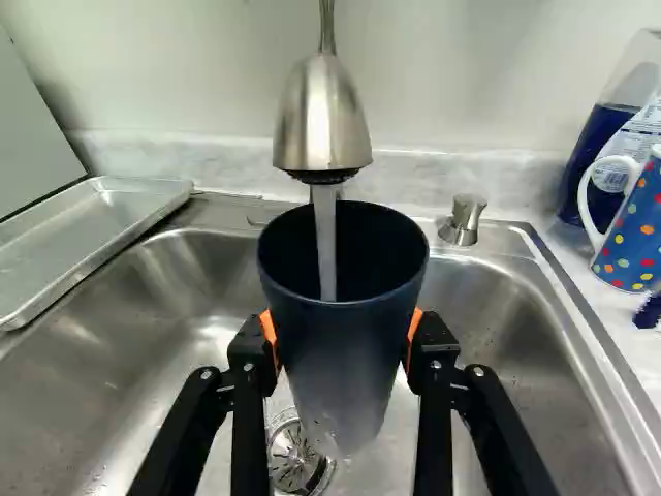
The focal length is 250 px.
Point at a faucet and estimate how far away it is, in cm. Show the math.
Location: (458, 229)
Edge pixels: (454, 244), (471, 193)
Span in the image = √((471 − 454)² + (244 − 193)²) = 54 px
True span ≈ 7.1 cm
Distance = focal length × true span / span in the image = 250 × 7.1 / 54 = 32.9 cm
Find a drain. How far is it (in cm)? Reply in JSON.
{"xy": [300, 470], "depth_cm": 33.4}
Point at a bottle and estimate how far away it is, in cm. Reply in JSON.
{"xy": [611, 105], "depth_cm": 26.2}
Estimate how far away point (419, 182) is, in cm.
39.9
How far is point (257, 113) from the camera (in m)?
0.403
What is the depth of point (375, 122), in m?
0.383
